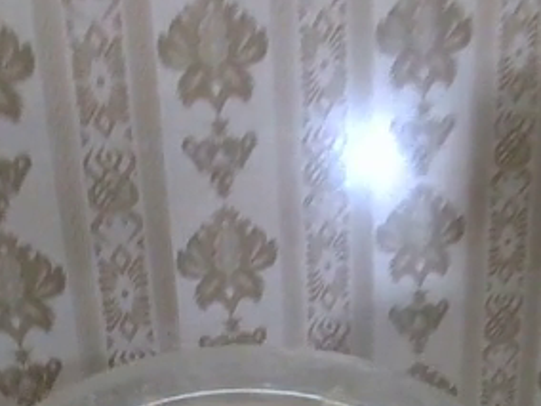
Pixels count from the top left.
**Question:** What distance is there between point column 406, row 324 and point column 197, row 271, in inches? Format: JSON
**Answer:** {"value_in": 6.5}

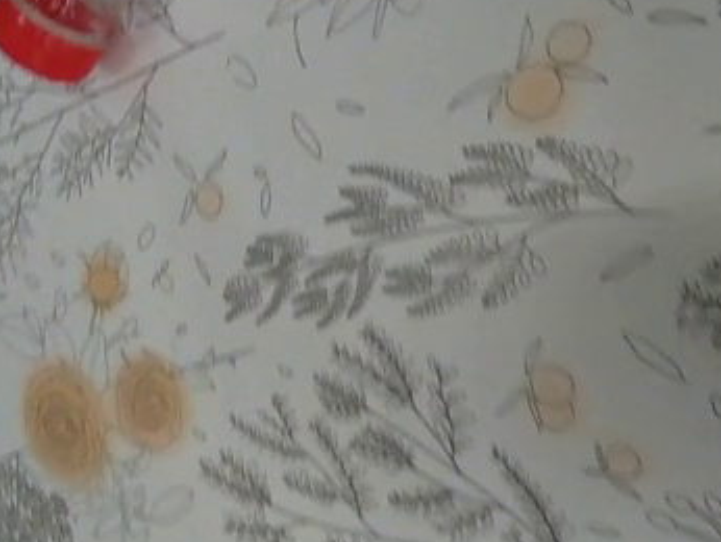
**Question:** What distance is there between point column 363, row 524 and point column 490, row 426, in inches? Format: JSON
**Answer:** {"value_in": 1.8}

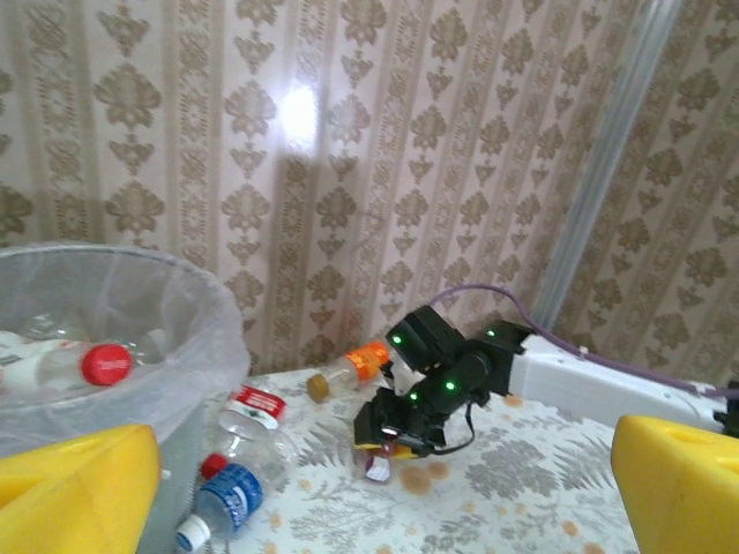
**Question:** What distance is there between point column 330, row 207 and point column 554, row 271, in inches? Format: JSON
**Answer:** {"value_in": 23.1}

